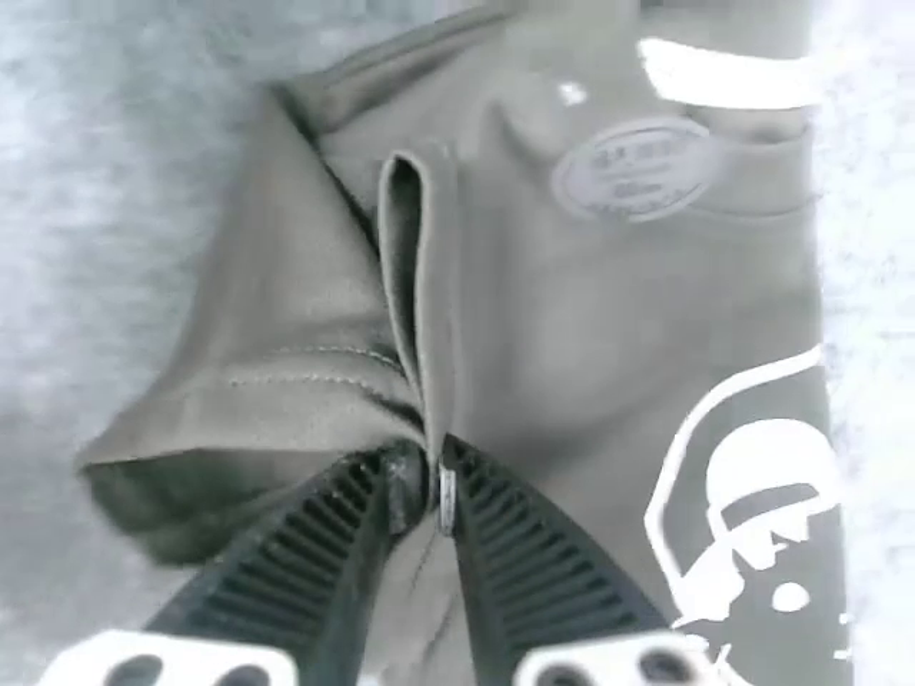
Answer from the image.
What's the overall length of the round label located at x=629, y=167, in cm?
about 4.3 cm
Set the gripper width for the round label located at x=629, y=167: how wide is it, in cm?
about 2.5 cm
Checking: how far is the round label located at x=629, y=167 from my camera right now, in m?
about 0.163 m
